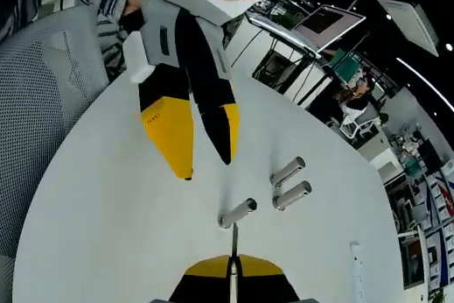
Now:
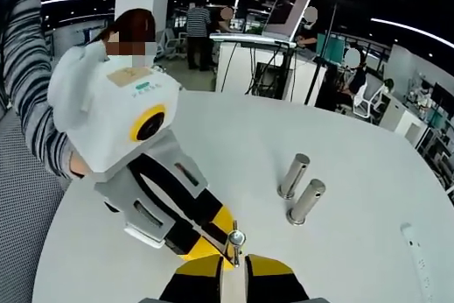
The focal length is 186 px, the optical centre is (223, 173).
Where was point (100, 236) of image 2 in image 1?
[110, 178]
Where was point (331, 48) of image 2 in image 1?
[346, 66]
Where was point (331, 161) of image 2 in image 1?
[313, 168]
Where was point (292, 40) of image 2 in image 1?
[319, 52]
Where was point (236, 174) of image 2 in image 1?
[240, 153]
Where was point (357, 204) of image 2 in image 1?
[324, 210]
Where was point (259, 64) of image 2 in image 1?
[272, 51]
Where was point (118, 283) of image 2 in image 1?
[126, 228]
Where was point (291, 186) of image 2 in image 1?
[282, 178]
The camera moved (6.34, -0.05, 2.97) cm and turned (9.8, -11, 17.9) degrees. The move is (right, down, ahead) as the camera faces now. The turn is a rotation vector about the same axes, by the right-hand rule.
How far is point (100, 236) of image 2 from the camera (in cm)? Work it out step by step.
Match in image 1: (110, 178)
Lens distortion: too large to triangulate
Depth ≈ 17.3 cm
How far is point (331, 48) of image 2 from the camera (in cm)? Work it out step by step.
Match in image 1: (346, 66)
Lens distortion: too large to triangulate
Depth ≈ 117.3 cm
